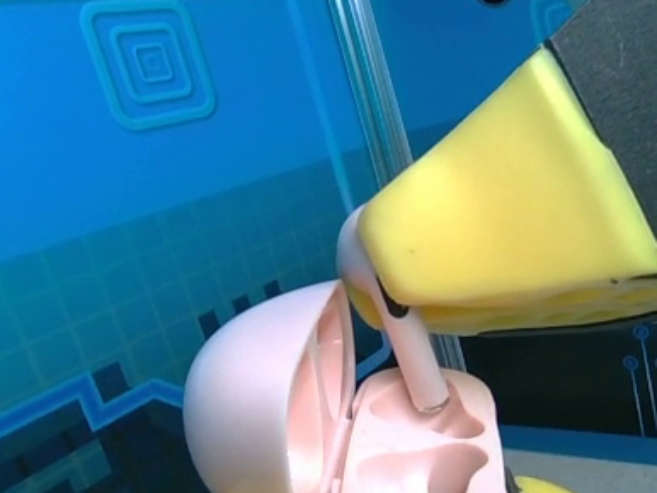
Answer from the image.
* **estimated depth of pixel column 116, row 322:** 598 millimetres
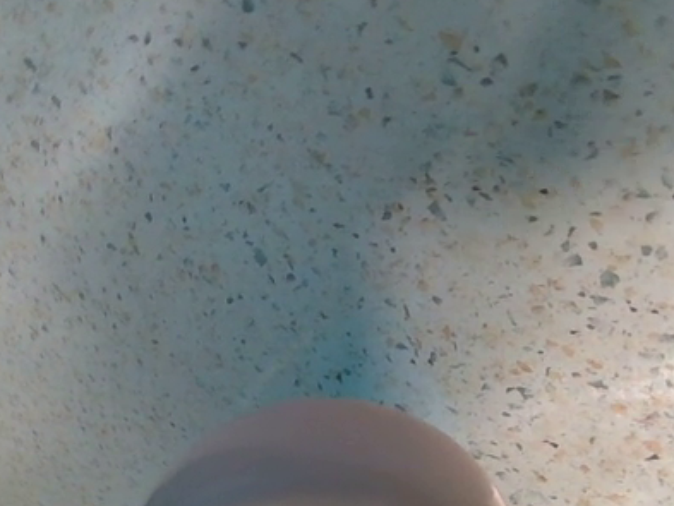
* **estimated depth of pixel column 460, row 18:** 119 millimetres
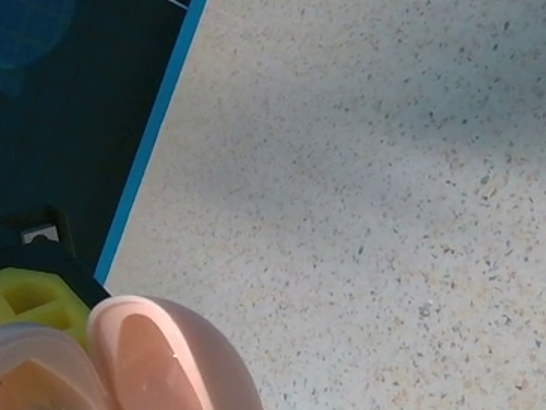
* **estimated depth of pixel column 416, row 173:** 340 millimetres
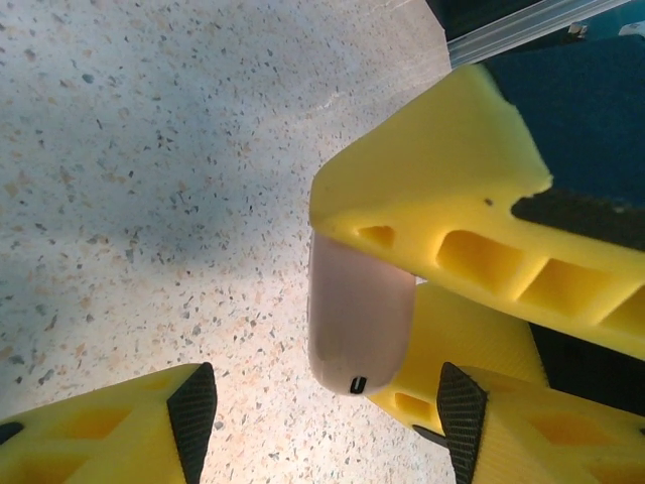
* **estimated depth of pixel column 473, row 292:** 62 millimetres
